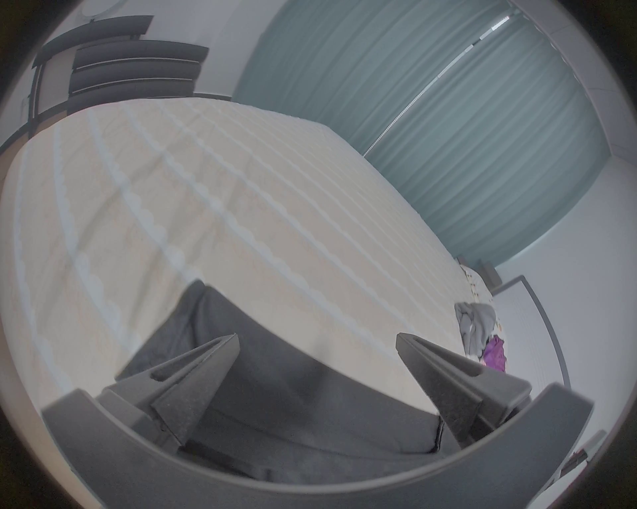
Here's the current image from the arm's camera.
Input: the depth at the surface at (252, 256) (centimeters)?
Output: 18.3
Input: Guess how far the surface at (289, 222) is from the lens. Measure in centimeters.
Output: 24.6
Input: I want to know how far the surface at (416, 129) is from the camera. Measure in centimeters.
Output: 104.0
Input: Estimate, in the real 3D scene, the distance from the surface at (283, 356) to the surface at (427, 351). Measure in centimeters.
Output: 11.6
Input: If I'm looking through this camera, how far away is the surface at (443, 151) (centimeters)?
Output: 104.2
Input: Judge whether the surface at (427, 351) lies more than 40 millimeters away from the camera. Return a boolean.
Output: True
